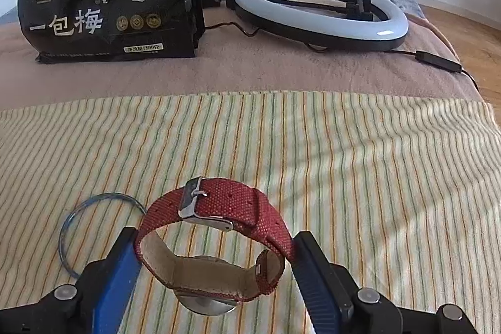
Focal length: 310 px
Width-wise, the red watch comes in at 5.4 centimetres.
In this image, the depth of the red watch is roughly 9.7 centimetres.
